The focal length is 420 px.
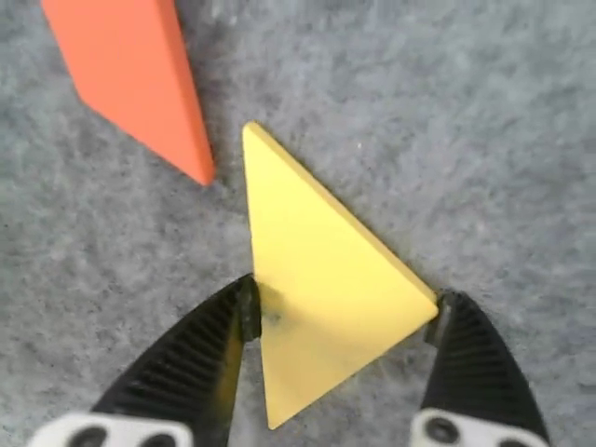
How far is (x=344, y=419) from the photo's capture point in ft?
0.501

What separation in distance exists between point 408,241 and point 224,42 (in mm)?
70

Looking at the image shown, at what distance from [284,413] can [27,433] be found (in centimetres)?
11.2

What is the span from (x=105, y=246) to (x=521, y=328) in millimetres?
127

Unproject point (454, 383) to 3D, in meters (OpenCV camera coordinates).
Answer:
(0.033, 0.033, 0.086)

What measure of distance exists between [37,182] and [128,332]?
57 mm

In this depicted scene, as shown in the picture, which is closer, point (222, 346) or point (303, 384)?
point (222, 346)

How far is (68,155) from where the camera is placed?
0.116 metres

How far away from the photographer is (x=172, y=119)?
0.101 m

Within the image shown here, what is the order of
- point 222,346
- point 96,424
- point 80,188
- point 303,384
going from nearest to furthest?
1. point 96,424
2. point 222,346
3. point 80,188
4. point 303,384

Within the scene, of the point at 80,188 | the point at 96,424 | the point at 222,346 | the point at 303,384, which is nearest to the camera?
the point at 96,424

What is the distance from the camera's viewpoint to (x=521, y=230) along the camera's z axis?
4.43 inches

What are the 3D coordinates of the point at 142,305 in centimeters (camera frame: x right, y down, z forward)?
(-4.9, 2.8, 13.8)

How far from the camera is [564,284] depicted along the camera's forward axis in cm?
11.9

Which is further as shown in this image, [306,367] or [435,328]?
[306,367]

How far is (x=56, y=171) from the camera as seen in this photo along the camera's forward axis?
119 mm

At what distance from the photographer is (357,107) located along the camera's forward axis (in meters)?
0.103

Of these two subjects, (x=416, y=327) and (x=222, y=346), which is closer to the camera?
(x=222, y=346)

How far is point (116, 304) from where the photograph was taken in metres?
0.139

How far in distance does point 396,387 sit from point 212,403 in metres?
0.081

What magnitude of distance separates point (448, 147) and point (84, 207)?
0.102 m

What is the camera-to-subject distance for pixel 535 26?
91 mm

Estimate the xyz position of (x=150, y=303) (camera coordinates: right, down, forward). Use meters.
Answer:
(-0.046, 0.027, 0.137)
